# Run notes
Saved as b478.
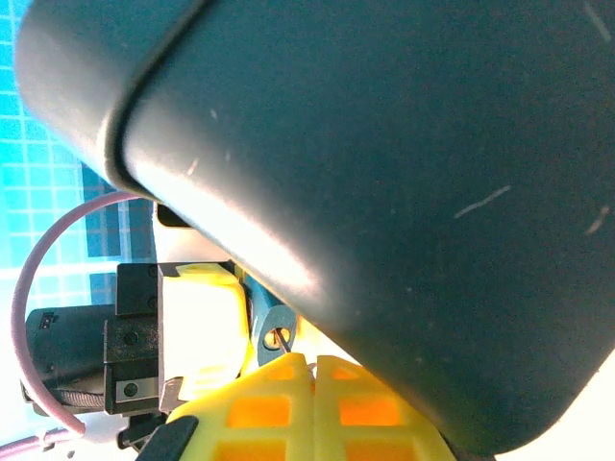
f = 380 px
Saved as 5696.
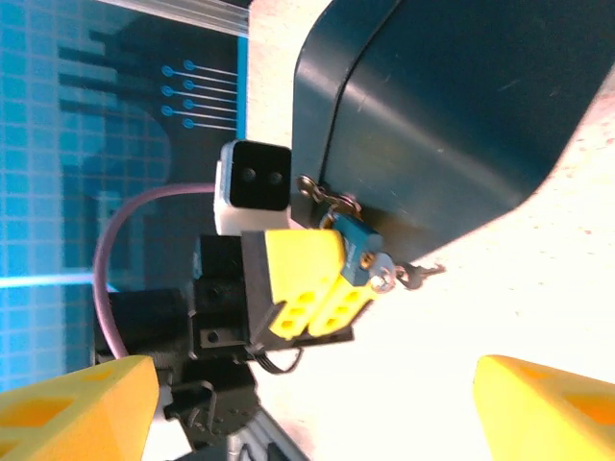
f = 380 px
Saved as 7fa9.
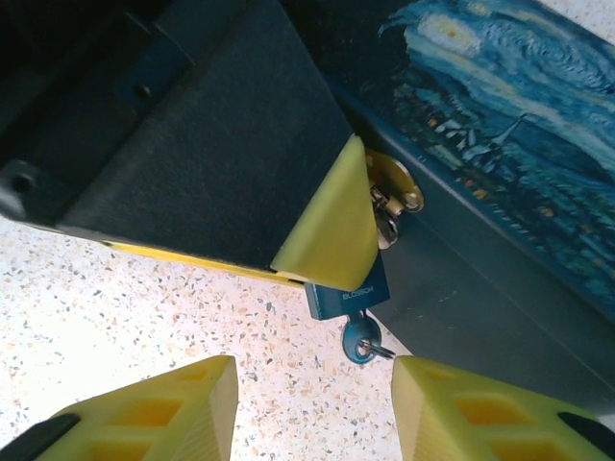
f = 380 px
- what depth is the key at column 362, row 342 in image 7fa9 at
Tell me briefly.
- Around 11.0 centimetres.
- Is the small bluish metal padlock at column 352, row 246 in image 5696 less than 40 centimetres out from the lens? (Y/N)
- Y
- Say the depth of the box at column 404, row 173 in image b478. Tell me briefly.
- Maybe 5.0 centimetres.
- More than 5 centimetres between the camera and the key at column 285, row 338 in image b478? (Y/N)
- Y
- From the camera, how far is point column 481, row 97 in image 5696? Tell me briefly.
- About 9.7 centimetres.
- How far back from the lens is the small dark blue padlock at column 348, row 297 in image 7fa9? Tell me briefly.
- It's roughly 10.6 centimetres from the lens.
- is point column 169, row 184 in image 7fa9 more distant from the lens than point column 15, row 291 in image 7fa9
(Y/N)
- N
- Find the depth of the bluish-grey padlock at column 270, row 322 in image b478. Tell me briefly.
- 10.6 centimetres or so.
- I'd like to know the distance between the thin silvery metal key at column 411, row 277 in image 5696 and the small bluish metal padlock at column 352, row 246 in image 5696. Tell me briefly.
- Estimated: 2.7 centimetres.
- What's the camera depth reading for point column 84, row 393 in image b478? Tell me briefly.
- Somewhere near 22.1 centimetres.
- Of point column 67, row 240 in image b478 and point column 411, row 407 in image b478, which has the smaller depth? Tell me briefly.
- Point column 411, row 407 in image b478 is the nearer one.
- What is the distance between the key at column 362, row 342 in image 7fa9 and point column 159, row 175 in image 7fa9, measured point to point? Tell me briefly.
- 7.4 centimetres
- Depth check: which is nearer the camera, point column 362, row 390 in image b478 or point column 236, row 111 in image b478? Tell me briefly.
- It's point column 236, row 111 in image b478.
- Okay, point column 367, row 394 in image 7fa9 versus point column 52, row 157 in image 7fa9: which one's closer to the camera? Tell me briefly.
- The closer one is point column 52, row 157 in image 7fa9.
